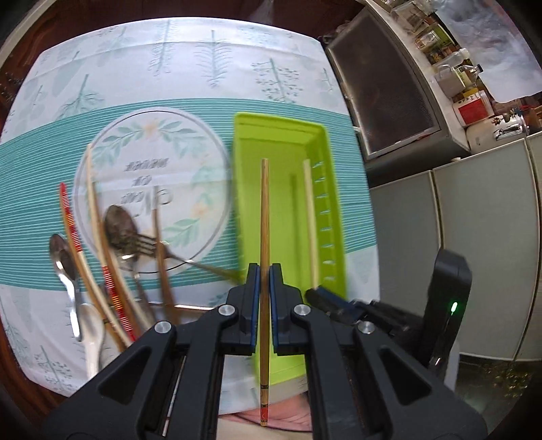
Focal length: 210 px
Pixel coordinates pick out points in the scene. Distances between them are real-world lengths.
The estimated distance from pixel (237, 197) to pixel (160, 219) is 3.5 inches.
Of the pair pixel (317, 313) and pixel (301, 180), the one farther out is pixel (301, 180).
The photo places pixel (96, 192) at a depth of 7.1 inches.
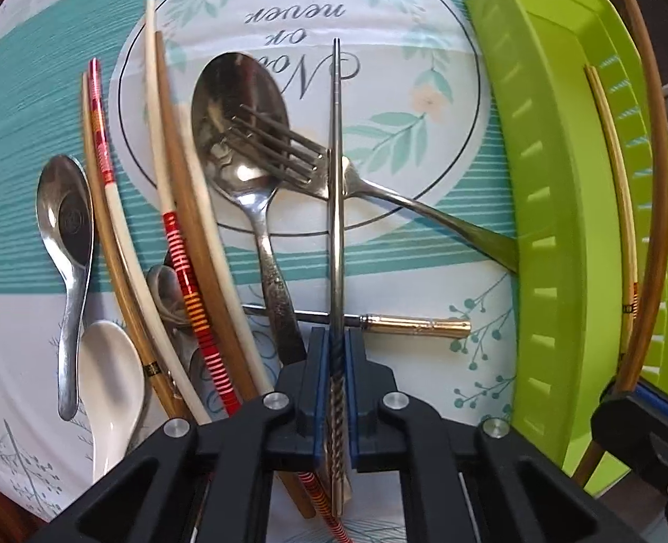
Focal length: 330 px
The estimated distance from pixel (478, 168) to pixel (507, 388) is 4.3 inches.
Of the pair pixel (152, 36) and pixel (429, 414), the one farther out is pixel (152, 36).
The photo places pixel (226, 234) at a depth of 5.1 inches.
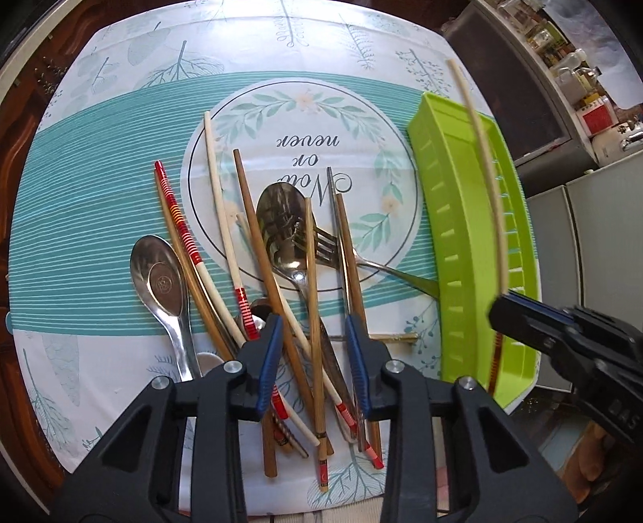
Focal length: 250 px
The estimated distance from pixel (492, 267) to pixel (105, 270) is 14.0 inches.
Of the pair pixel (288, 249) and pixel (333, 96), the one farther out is pixel (333, 96).
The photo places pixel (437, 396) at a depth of 2.5 inches.
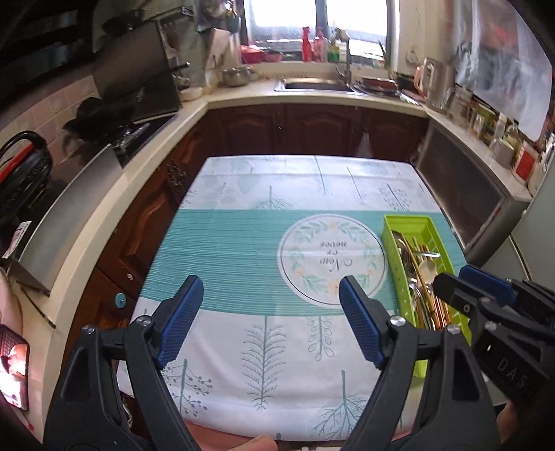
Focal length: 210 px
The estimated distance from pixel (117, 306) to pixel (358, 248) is 20.9 inches.
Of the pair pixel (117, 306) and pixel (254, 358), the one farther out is pixel (117, 306).
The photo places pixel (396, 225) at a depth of 14.8 inches.
